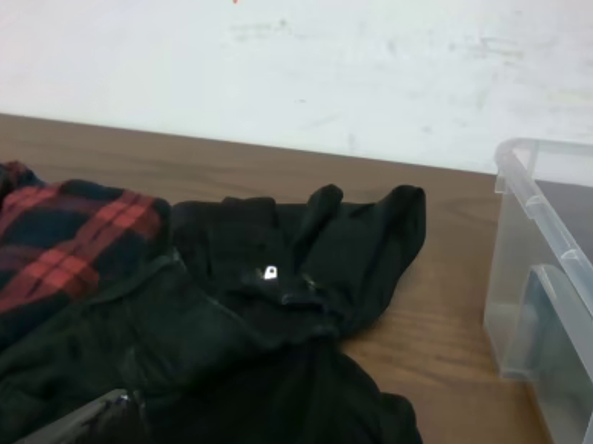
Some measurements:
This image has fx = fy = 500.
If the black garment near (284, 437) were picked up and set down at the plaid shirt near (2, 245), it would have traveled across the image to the left.
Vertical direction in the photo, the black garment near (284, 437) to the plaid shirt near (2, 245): up.
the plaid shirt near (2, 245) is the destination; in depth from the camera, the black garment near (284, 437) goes farther
